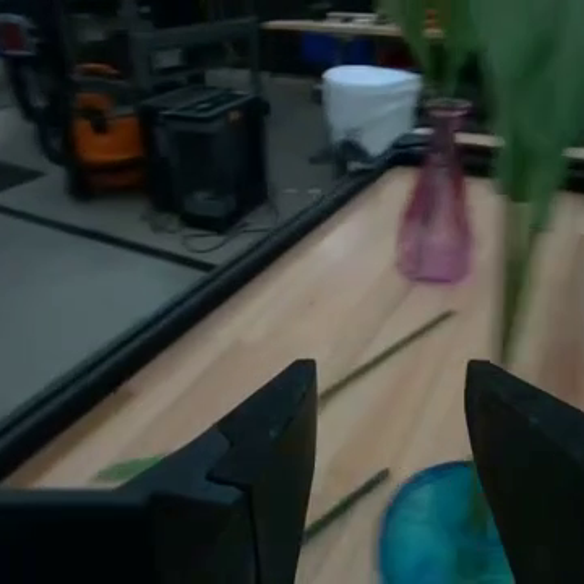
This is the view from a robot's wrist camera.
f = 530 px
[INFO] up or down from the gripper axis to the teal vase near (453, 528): down
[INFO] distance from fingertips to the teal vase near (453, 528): 8 centimetres
